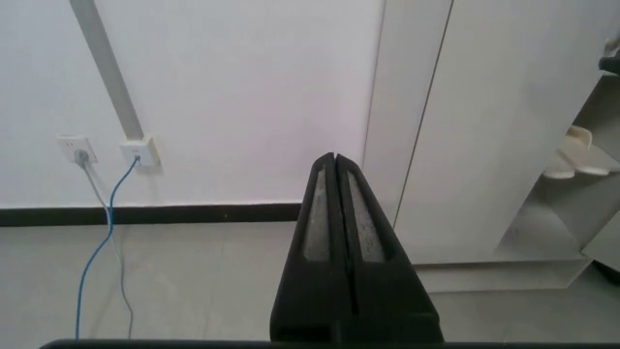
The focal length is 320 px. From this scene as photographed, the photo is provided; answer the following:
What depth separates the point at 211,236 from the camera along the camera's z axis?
33.84 inches

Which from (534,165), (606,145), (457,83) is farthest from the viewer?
(606,145)

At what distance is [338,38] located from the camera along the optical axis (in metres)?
0.62

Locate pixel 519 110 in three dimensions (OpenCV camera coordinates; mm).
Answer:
(304, -98, 449)

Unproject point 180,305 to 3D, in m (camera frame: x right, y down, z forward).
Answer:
(-0.291, 0.293, 0.727)

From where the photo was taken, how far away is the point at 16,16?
571 mm

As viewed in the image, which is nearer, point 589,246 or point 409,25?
point 409,25

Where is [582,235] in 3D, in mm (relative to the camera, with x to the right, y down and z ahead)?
(596, 122, 675)

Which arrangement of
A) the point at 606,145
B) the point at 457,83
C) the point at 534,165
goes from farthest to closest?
the point at 606,145 > the point at 534,165 > the point at 457,83

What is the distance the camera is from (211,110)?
69.2 centimetres

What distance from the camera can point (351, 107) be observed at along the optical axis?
27.78 inches

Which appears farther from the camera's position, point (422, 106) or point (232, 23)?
point (232, 23)

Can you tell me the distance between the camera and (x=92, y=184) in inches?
30.93

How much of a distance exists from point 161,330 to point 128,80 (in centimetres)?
53.5

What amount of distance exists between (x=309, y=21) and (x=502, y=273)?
29.72 inches

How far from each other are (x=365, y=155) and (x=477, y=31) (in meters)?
0.39

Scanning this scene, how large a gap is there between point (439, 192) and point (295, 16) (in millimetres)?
415

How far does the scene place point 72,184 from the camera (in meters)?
0.79

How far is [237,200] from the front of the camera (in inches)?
33.26

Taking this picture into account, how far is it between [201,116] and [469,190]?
22.05 inches

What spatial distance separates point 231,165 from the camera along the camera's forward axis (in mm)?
780

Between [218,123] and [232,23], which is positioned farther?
[218,123]

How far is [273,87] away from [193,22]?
0.19 m
